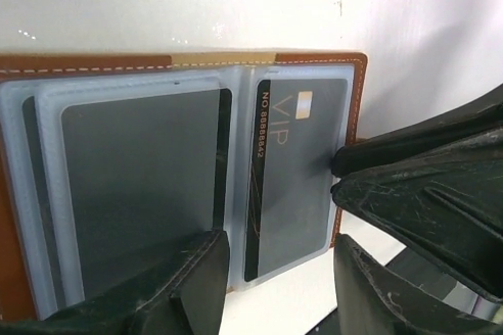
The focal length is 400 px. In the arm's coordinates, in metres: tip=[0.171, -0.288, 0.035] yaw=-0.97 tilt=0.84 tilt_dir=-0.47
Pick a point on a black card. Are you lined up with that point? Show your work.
Black card: at (300, 112)
Where the gripper would land if it went straight down: (246, 215)
Gap right in the picture ≈ 0.031 m
Gap up in the picture ≈ 0.036 m
Picture right, in the arm's axes = (cos(yaw), sin(yaw)) = (cos(-0.97), sin(-0.97)) = (0.565, -0.825)
Picture up, in the arm's axes = (-sin(yaw), cos(yaw)) = (0.825, 0.565)
Move = gap right × picture right + gap up × picture up = 0.031 × (0.565, -0.825) + 0.036 × (0.825, 0.565) = (0.047, -0.005) m
New position = tip + move = (0.171, -0.288) + (0.047, -0.005) = (0.218, -0.293) m
Distance to move = √(0.047² + (-0.005)²) = 0.047 m
Lined up (within 0.02 m)? 0.047 ≥ 0.02, so no
